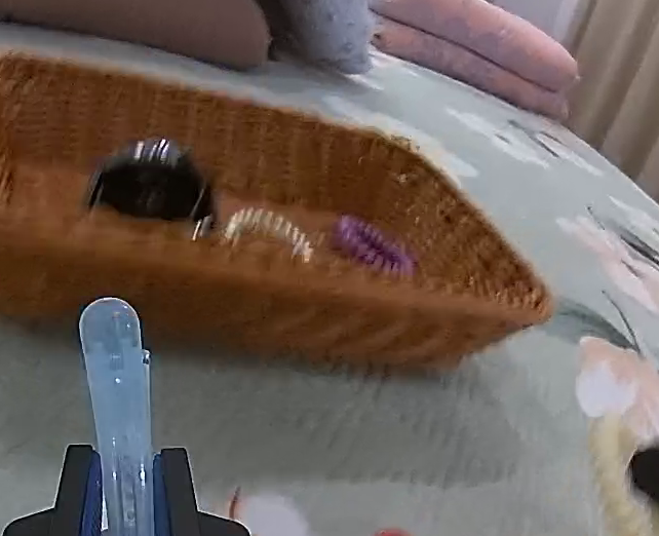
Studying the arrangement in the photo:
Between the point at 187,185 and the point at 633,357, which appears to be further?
the point at 633,357

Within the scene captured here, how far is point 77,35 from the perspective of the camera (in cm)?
61.2

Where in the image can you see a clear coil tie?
(274,230)

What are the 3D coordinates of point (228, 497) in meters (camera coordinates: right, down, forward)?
(-0.033, 0.080, 0.210)

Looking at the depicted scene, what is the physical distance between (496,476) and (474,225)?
14.4cm

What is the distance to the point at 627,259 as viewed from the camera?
743mm

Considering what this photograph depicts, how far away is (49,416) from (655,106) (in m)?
2.206

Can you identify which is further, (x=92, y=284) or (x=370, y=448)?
(x=370, y=448)

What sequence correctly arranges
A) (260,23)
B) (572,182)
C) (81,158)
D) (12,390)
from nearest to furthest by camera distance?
1. (12,390)
2. (81,158)
3. (260,23)
4. (572,182)

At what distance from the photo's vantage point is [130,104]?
0.342 m

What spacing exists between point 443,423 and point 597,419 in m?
0.140

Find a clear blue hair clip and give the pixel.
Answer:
(115, 399)

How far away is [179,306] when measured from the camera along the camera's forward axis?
238 mm

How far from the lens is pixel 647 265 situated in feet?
2.559

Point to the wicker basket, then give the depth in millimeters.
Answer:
[248, 307], 245 millimeters

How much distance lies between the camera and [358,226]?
0.381 m

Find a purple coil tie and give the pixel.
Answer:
(372, 245)

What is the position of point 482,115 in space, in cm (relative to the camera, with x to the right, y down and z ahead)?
(30.0, -27.9, 115.0)

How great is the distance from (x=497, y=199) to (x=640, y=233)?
1.357 ft

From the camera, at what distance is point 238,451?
0.751 ft

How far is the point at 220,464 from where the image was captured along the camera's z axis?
22.0cm

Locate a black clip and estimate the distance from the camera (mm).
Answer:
(151, 179), 265 mm
